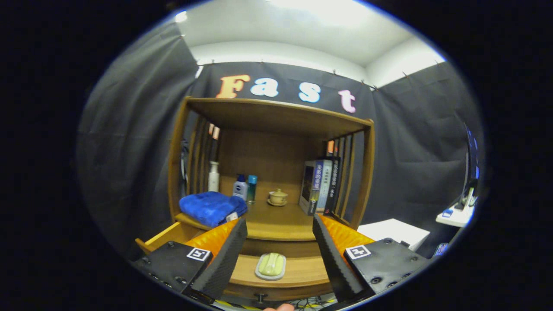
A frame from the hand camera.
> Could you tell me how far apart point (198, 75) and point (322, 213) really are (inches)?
roughly 64.7 in
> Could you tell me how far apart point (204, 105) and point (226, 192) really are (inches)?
roughly 19.0 in
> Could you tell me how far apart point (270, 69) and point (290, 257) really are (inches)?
roughly 60.5 in
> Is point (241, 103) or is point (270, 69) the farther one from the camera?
point (270, 69)
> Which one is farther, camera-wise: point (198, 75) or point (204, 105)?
point (198, 75)
